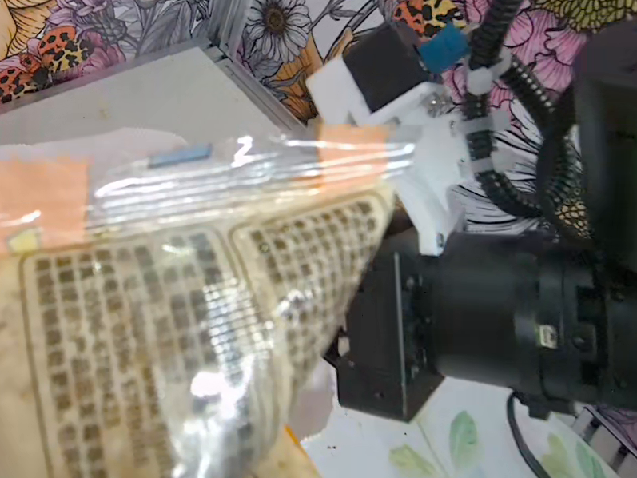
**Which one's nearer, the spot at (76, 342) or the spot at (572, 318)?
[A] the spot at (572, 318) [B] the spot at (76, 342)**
B

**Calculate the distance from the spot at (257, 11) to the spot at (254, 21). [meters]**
0.016 metres

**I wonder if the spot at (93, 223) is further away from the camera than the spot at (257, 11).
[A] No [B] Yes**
A

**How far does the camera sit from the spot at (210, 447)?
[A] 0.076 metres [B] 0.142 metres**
A

